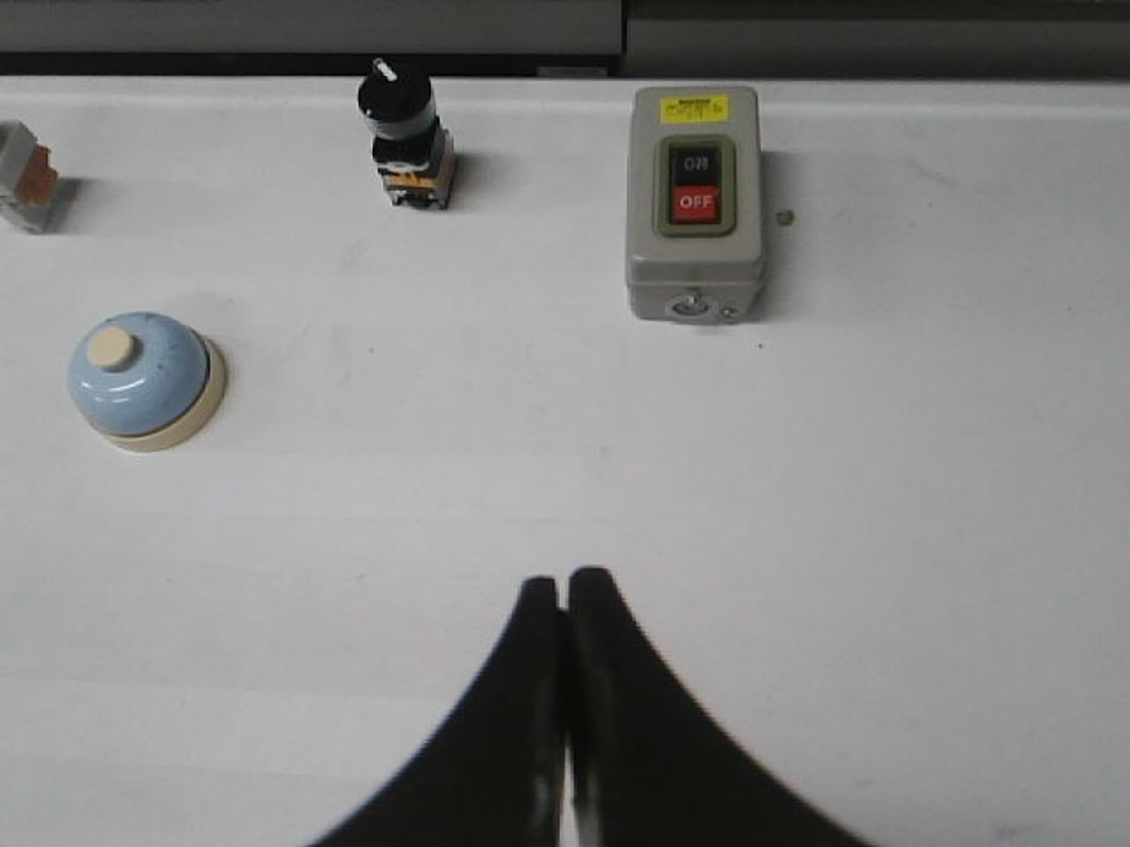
Prompt: Is the grey switch box's width bigger than 2 centimeters?
[1] Yes
[2] No
Response: 1

Prompt: Estimate the actual length of the grey switch box.
[1] 6 centimeters
[2] 11 centimeters
Response: 2

